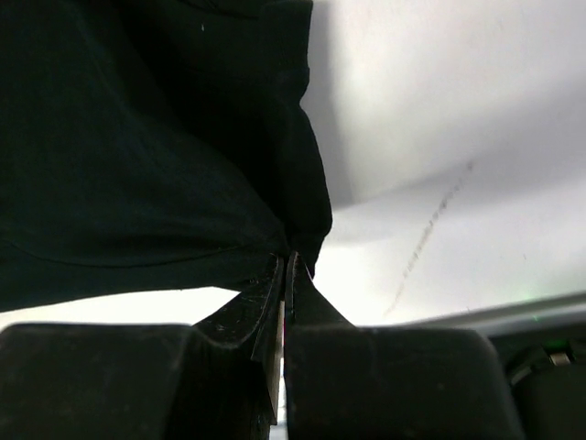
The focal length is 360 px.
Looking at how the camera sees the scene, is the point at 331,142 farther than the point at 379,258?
No

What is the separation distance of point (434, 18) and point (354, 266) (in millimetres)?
125

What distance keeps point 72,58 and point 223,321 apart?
0.15 meters

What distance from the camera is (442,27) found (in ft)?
0.48

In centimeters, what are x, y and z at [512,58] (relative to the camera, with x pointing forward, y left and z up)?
(14.5, -8.6, 6.5)

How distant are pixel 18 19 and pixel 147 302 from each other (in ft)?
0.56

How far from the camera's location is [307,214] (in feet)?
0.56

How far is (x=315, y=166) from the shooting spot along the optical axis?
166 millimetres

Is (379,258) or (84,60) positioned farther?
(379,258)

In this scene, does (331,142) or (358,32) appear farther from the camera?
(331,142)

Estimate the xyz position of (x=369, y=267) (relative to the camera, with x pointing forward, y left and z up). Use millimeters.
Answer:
(202, -39, -27)

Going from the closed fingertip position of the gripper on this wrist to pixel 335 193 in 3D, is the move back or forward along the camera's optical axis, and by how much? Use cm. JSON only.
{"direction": "forward", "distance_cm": 3.7}

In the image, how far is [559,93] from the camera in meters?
0.15

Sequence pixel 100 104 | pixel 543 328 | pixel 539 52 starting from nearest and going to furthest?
1. pixel 539 52
2. pixel 100 104
3. pixel 543 328

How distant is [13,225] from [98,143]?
0.273 feet

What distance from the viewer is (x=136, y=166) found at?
17.5cm

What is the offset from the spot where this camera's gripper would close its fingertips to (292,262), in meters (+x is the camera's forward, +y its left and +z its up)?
(-0.016, -0.002, 0.002)

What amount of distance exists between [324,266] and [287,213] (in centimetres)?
5.3

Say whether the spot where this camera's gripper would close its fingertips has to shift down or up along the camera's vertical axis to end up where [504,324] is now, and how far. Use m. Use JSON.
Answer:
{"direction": "down", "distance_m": 0.040}

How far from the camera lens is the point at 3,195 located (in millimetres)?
201

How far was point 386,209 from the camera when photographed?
184mm

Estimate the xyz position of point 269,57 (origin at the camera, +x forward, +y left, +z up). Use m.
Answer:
(0.153, 0.013, 0.069)

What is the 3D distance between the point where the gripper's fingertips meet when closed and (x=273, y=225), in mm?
23

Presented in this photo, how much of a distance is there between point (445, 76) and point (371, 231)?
82 mm

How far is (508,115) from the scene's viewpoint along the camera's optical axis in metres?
0.15

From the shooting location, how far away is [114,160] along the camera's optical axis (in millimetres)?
177

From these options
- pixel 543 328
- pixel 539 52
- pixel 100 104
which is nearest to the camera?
pixel 539 52
